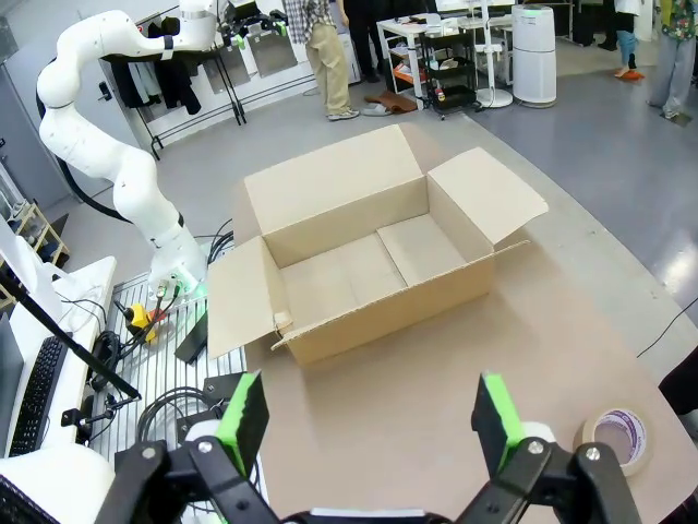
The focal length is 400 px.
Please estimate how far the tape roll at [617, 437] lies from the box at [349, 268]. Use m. Looks like 0.565 metres.
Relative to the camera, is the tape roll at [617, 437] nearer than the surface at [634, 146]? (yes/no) yes
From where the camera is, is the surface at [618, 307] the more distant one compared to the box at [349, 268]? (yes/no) yes
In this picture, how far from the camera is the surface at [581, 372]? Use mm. 502 millimetres.
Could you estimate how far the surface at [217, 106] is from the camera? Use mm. 3882 millimetres, roughly.
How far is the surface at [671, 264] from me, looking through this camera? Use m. Maybe 1.540 metres.
